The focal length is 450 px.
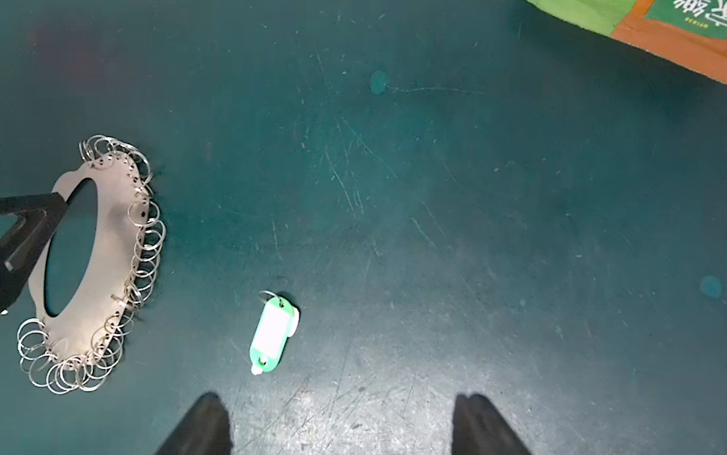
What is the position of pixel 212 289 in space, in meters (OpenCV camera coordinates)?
(-0.113, 0.041, 0.337)

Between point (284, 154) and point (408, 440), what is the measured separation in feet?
0.625

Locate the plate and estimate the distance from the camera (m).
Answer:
(115, 246), 0.361 m

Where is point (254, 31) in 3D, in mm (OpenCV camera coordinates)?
(-85, -142, 327)

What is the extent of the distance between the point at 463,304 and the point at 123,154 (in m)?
0.289

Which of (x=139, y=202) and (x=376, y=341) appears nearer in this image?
(x=376, y=341)

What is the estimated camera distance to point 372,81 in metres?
0.301

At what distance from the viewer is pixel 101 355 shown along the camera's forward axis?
0.366 m

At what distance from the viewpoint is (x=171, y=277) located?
13.71 inches

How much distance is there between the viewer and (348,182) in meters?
0.306

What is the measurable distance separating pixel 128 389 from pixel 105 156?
0.178 meters

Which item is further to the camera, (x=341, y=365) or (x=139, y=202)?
(x=139, y=202)

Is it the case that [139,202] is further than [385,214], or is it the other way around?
[139,202]

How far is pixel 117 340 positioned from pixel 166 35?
9.31 inches

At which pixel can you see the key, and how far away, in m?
[272, 333], 0.321 m

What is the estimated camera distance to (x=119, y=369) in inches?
14.25

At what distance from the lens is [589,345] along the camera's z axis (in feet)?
0.878

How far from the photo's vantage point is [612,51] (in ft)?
0.858

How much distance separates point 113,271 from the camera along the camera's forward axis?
1.184 feet
